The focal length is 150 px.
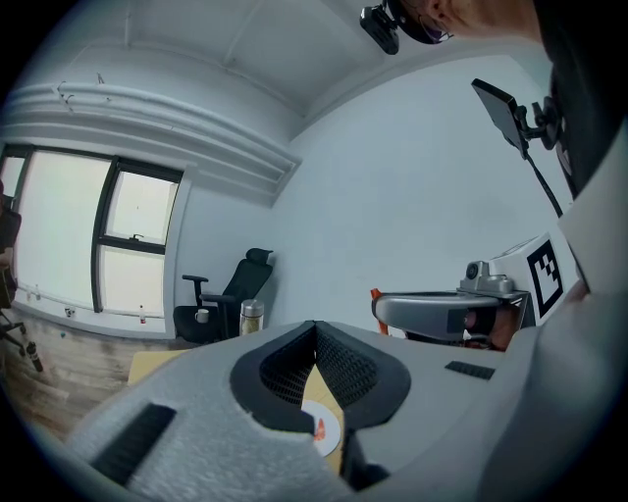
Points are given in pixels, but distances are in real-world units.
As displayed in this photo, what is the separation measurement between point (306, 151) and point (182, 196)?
132.9cm

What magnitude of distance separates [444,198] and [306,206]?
98.3 cm

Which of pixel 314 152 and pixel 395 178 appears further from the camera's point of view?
pixel 314 152

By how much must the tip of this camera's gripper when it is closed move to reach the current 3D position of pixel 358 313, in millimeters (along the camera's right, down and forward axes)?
(239, 307, 667)

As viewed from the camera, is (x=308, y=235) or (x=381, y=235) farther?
(x=308, y=235)

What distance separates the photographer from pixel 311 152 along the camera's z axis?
51.34 inches

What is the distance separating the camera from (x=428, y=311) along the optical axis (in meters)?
0.09

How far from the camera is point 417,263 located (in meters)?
0.60

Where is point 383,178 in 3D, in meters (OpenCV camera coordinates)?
(0.395, -0.408, 0.765)

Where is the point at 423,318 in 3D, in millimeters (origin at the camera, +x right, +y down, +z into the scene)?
(83, 53, 93)

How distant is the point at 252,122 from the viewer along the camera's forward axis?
4.405ft

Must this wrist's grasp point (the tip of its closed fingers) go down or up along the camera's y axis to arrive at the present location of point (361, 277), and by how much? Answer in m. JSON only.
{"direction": "down", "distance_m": 0.107}

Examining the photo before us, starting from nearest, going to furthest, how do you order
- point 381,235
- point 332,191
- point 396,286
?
1. point 396,286
2. point 381,235
3. point 332,191

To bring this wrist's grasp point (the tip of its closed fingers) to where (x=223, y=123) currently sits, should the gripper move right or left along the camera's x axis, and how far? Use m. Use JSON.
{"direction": "left", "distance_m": 0.738}

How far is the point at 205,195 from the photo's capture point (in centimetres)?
126.6

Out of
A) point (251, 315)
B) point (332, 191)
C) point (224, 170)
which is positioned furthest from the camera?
point (224, 170)

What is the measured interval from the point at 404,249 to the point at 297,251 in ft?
2.72

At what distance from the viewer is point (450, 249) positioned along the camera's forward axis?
0.50m

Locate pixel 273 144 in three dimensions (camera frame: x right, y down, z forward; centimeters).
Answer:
(-37.4, -94.9, 115.0)

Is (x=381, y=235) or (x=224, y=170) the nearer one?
(x=381, y=235)

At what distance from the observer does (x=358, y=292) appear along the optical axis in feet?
2.62

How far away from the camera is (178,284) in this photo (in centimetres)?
114.7

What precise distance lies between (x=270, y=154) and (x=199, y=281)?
4.694 ft

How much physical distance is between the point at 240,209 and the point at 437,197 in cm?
171.9

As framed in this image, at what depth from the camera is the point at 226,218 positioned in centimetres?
143.4

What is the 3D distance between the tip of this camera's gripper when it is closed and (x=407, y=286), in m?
0.67

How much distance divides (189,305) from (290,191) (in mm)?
1603
